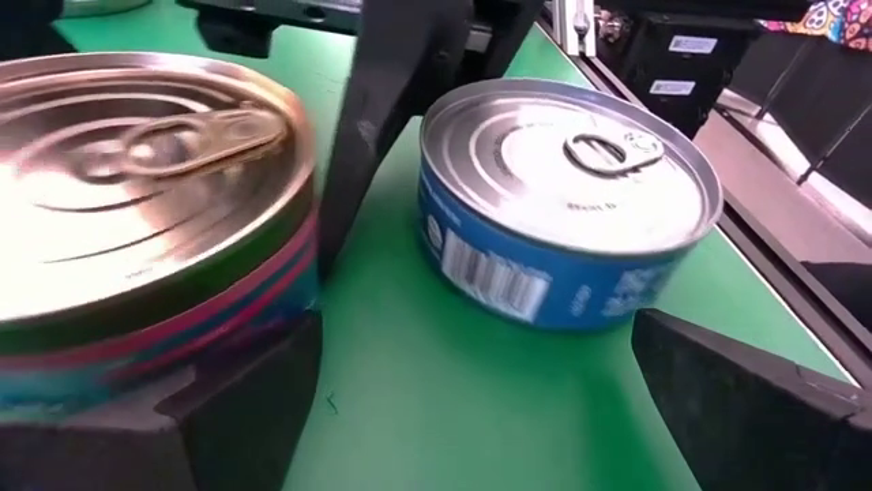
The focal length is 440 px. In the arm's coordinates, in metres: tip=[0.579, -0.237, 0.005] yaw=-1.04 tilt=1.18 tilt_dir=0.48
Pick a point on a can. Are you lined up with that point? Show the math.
Can: pixel (527, 251)
Where the gripper would land if lowered straight down: (475, 343)
Error right in the picture ≈ 0.007 m
Error up in the picture ≈ 0.004 m
Picture right, in the arm's axes = (cos(yaw), sin(yaw)) = (cos(-1.04), sin(-1.04)) = (0.506, -0.862)
Picture up, in the arm's axes = (-sin(yaw), cos(yaw)) = (0.862, 0.506)
Move = error right × picture right + error up × picture up = 0.007 × (0.506, -0.862) + 0.004 × (0.862, 0.506) = (0.007, -0.004) m
Target = tip + move = (0.579, -0.237) + (0.007, -0.004) = (0.586, -0.241) m
Length of the move = √(0.007² + (-0.004)²) = 0.008 m
Lined up (within 0.02 m)? 0.008 < 0.02, so yes
